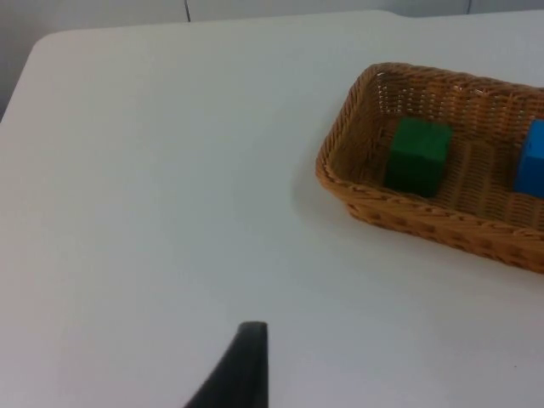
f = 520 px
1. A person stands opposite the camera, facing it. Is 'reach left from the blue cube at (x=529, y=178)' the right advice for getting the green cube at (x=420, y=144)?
No.
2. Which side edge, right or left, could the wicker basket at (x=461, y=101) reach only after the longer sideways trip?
Left.
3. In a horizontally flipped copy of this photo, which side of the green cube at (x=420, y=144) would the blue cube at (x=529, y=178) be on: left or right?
Left.
